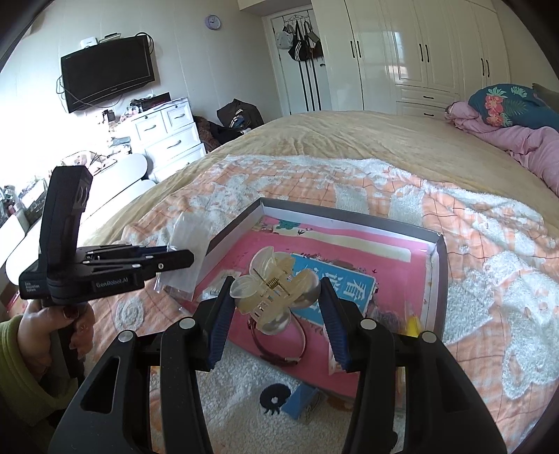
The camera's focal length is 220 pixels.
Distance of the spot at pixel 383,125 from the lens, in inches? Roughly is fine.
36 in
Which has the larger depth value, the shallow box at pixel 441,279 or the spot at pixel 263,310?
the shallow box at pixel 441,279
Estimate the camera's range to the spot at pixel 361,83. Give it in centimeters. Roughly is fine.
188 cm
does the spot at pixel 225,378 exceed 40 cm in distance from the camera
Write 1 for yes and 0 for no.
0
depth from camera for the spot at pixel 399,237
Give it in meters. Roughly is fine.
0.27 m
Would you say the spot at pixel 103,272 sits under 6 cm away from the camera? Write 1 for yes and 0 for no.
0
